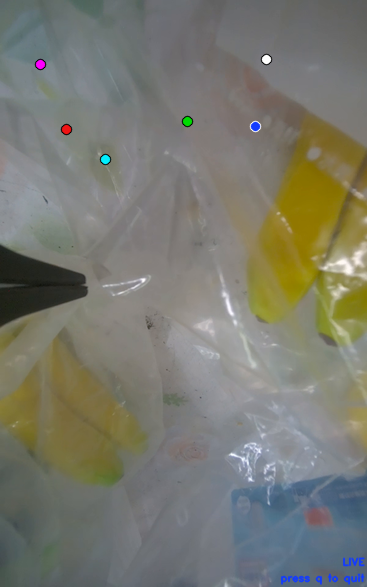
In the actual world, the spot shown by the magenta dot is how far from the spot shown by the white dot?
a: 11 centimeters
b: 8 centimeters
a
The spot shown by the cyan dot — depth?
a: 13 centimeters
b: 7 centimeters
a
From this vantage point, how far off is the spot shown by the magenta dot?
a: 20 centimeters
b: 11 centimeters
b
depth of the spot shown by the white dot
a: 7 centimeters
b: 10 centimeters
b
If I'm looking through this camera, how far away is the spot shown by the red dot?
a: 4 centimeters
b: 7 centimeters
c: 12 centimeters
c
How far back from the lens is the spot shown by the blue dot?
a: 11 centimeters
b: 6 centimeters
a
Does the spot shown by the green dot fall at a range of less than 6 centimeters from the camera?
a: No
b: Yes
a
